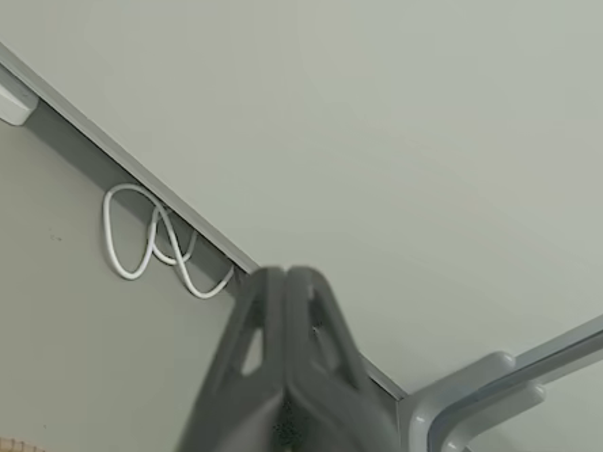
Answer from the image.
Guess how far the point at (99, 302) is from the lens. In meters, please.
~0.730 meters
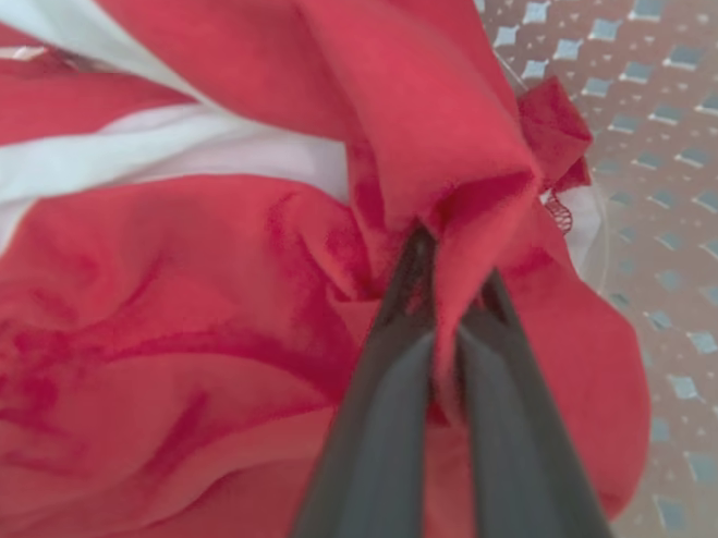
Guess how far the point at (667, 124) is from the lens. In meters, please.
~0.106 meters
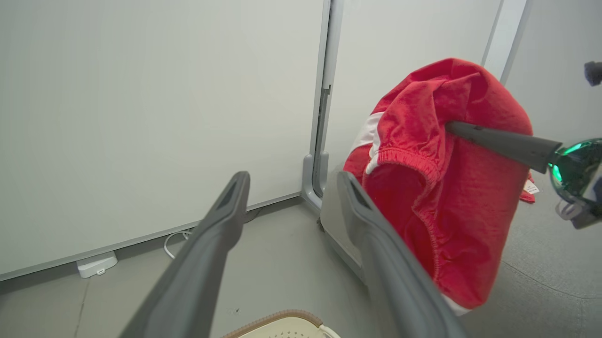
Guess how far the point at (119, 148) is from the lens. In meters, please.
~0.551 meters
